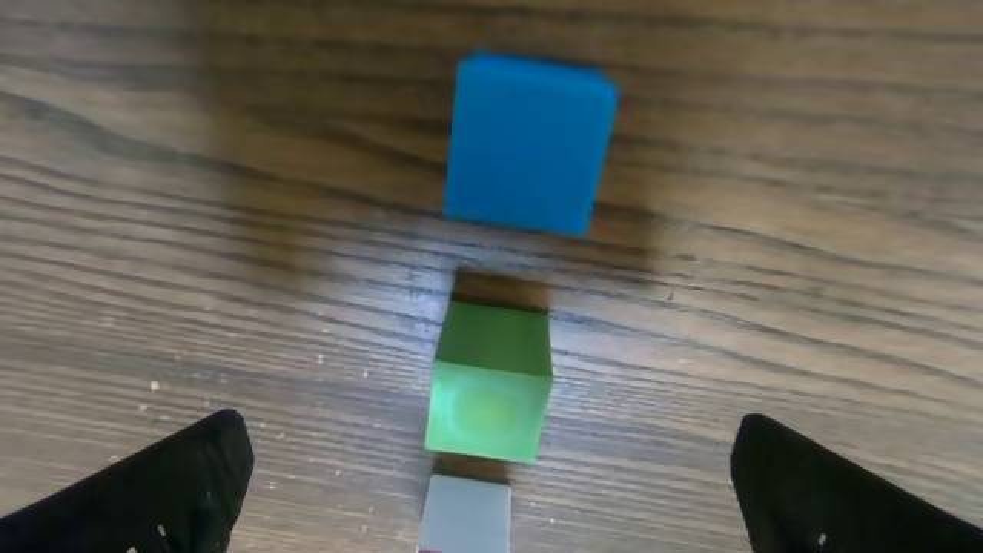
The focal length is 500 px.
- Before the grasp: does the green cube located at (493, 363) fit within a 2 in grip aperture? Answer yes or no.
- Yes.
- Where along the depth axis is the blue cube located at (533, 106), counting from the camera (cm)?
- 8 cm.
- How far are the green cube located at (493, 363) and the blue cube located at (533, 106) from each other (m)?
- 0.05 m.
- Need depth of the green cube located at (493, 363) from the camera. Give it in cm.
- 11 cm.
